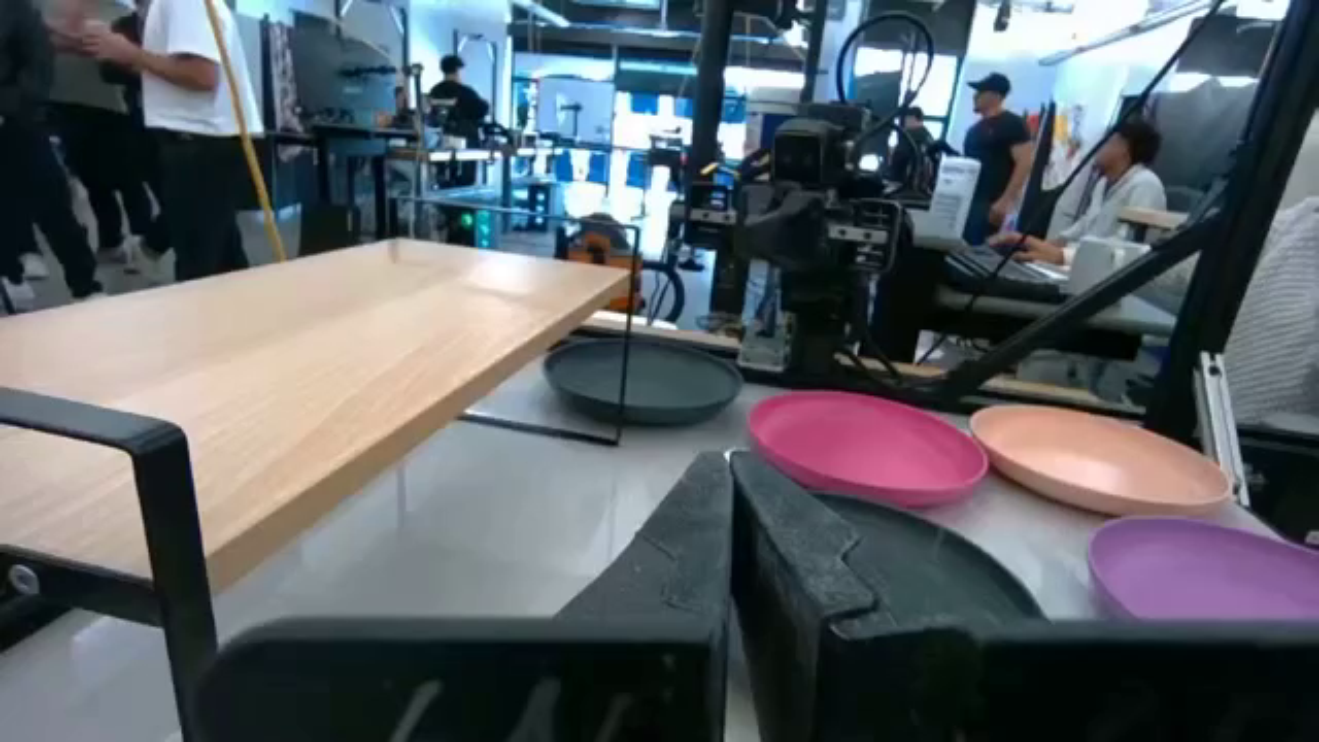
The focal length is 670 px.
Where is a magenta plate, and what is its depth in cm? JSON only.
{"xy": [1179, 567], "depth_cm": 44.7}
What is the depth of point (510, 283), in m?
0.432
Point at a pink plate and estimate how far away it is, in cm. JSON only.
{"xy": [854, 444], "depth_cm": 59.5}
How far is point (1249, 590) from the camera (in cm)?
43.4
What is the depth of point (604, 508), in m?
0.472
